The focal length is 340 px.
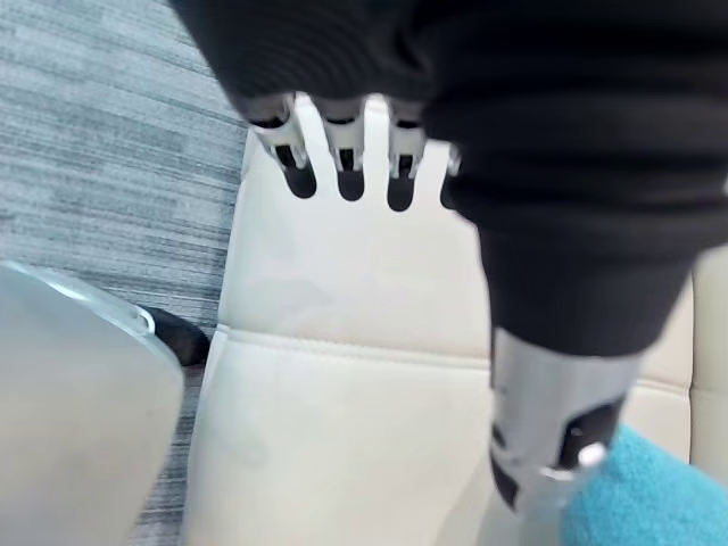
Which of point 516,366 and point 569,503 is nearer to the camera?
point 516,366

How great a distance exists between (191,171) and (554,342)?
0.643m

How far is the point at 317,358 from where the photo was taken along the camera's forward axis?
23.2 centimetres

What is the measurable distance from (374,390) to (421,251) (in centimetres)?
11.3

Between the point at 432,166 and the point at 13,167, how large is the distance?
584 millimetres

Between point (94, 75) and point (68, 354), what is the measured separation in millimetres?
543

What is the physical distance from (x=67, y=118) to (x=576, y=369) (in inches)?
27.98

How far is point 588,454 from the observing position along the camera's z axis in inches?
2.85

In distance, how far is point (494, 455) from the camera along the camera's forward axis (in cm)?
8.3

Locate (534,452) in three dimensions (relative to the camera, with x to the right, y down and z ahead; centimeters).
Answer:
(3.3, 3.5, 7.2)

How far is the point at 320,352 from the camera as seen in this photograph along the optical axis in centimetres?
23.3

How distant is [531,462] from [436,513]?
0.219 meters

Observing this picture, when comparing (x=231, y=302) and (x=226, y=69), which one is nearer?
(x=226, y=69)

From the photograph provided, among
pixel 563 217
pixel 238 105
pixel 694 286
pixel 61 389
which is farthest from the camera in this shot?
pixel 694 286

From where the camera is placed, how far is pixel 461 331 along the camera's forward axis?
284mm

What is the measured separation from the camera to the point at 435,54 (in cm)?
4.6

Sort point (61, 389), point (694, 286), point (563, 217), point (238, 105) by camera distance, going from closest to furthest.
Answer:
point (563, 217) < point (238, 105) < point (61, 389) < point (694, 286)

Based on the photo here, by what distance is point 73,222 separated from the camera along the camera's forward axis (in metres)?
0.497

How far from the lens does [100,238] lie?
50.9cm

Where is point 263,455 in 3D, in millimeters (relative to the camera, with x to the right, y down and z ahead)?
(-67, 105, 212)

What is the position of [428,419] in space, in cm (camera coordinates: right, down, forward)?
(4.1, 10.1, 25.9)

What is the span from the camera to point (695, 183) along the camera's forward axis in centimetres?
4.2

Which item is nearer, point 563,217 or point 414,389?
point 563,217
